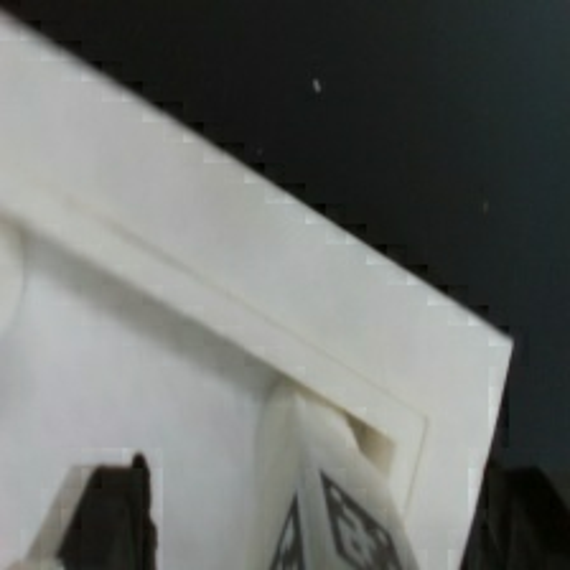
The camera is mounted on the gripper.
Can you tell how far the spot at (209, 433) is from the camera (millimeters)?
approximately 140 millimeters
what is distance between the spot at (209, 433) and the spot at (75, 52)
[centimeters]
approximately 8.2 centimeters
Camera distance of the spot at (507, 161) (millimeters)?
approximately 141 millimeters
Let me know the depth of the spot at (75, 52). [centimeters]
approximately 12.8 centimeters
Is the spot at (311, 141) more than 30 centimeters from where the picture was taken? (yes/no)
no
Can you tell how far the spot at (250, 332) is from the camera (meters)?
approximately 0.111 meters
